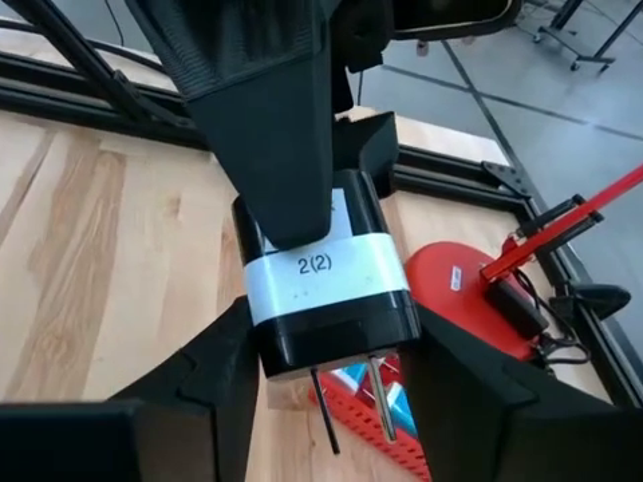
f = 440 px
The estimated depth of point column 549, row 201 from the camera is 99.3 inches.
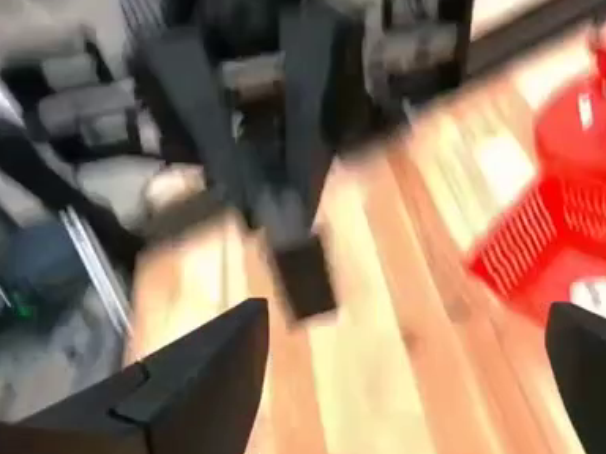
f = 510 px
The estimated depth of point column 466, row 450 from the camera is 14.1 inches.
